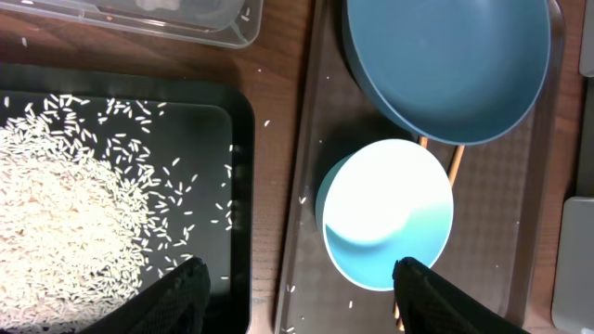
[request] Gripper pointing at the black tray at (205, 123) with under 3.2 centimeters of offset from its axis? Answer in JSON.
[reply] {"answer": false}
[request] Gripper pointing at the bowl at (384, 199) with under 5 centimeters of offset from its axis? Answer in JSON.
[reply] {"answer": false}
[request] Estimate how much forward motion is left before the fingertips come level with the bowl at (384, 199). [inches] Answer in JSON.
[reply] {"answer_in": 6.6}
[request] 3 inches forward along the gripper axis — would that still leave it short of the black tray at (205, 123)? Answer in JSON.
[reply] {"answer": true}
